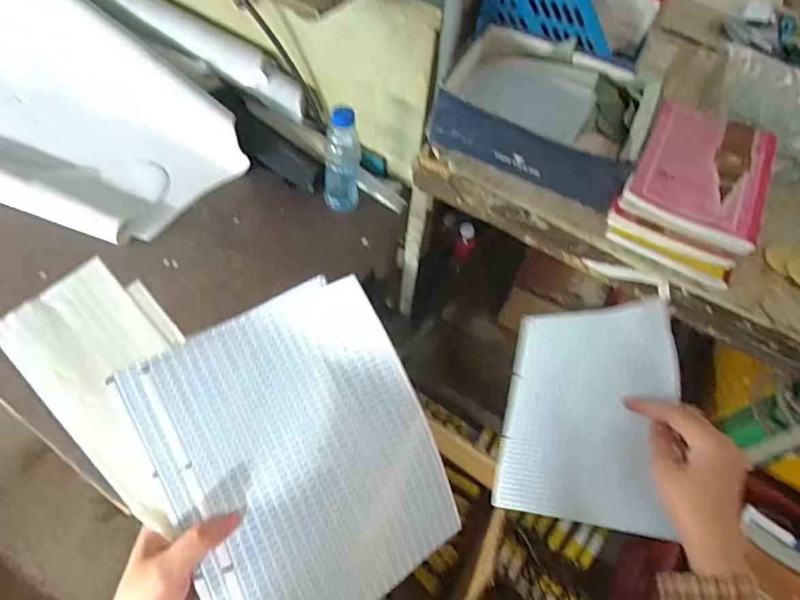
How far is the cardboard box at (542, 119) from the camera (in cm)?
81.2
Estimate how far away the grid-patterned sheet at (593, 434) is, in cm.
47.7
